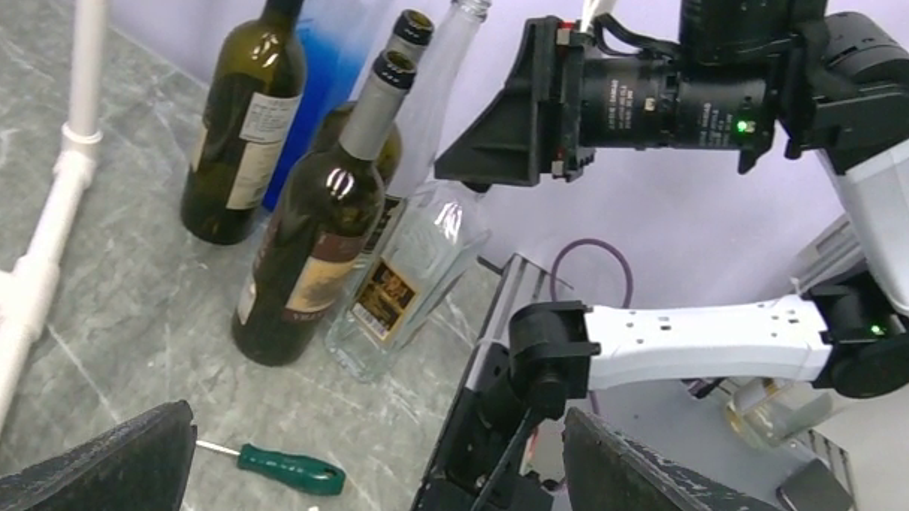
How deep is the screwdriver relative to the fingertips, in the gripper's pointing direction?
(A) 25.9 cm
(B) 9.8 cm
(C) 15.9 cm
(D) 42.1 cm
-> (C)
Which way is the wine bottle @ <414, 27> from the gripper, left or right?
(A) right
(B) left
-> (A)
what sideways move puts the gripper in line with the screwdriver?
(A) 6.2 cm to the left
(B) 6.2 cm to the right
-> (A)
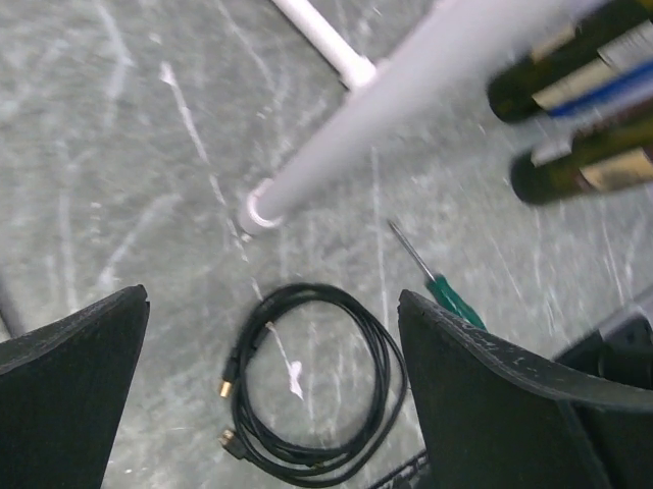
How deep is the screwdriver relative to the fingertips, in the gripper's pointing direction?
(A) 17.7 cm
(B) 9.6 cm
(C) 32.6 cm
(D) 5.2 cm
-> (A)
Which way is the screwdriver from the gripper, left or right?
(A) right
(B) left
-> (A)
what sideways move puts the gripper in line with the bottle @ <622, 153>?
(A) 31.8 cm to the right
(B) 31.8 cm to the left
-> (A)
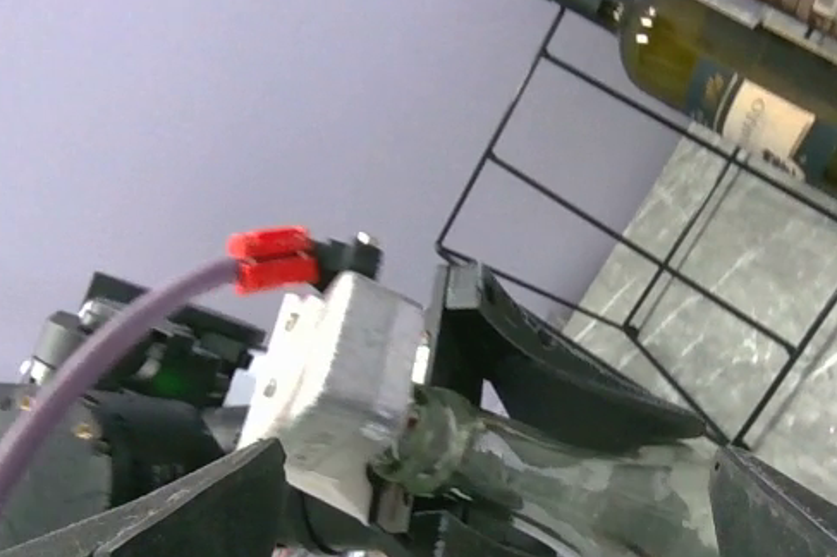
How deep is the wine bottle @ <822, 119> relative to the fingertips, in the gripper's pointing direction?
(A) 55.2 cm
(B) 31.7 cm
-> (B)
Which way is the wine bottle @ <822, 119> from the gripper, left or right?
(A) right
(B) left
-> (A)
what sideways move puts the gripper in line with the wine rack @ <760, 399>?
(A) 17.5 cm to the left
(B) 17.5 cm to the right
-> (B)
